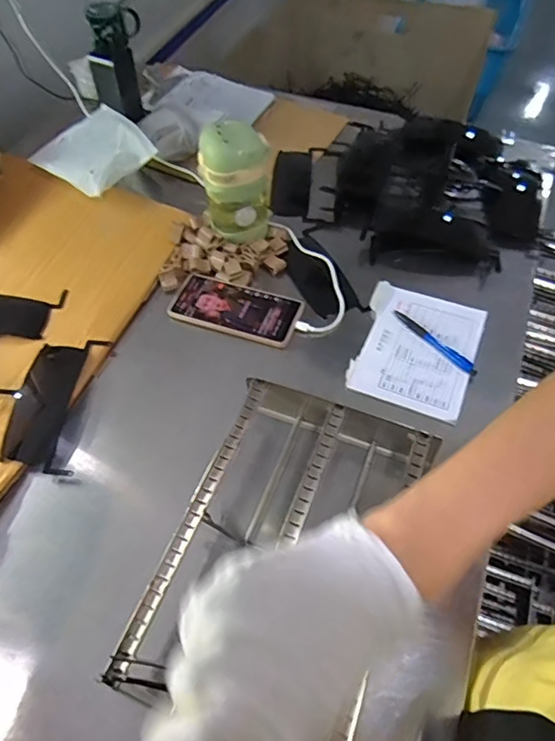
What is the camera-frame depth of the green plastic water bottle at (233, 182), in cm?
71.5
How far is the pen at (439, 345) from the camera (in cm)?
66.0
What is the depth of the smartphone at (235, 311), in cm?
69.8
